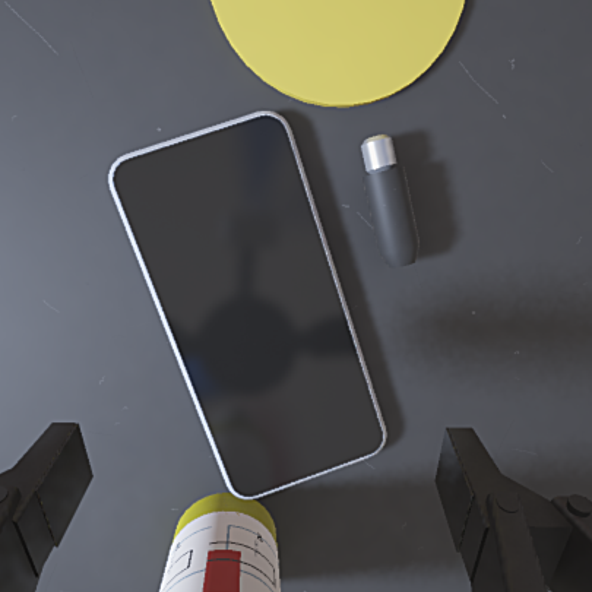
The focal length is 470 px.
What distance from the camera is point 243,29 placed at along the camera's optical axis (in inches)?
7.38

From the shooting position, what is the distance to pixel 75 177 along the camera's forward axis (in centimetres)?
19.3

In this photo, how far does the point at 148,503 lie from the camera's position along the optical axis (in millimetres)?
214

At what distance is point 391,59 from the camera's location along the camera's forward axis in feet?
0.64

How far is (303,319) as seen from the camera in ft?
0.66

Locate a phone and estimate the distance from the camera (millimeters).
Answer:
(250,301), 197 millimeters

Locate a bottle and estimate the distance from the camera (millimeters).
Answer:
[222,562], 170 millimeters

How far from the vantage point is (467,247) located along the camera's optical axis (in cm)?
21.1

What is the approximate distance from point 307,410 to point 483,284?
0.321ft

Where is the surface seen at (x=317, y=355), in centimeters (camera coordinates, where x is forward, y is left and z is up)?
(20.3, -1.0, -2.6)

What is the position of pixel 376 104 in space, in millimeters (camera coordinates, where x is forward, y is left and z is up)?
(200, -34, 80)

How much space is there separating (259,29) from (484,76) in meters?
0.10

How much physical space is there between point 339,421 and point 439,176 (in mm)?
116

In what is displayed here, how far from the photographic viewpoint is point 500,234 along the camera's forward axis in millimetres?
212

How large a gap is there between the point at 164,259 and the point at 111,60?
0.08 m

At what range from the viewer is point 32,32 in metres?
0.18
